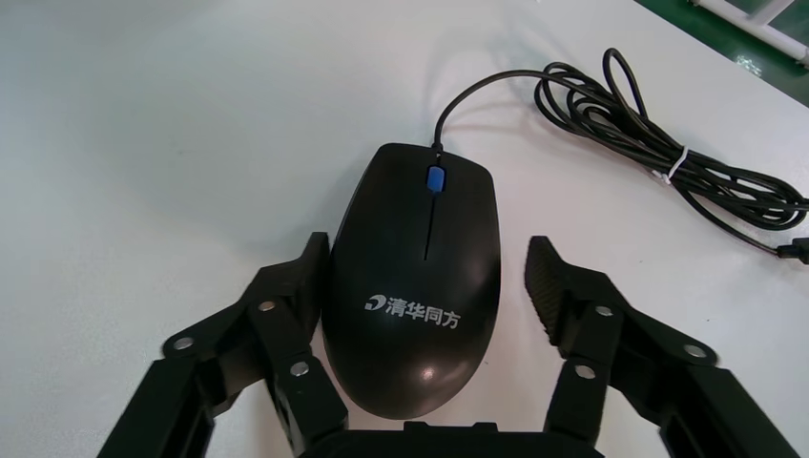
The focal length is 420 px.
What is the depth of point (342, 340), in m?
0.13
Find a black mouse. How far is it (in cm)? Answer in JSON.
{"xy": [411, 307], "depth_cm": 12.4}
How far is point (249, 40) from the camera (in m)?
0.20
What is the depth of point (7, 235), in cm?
14.3
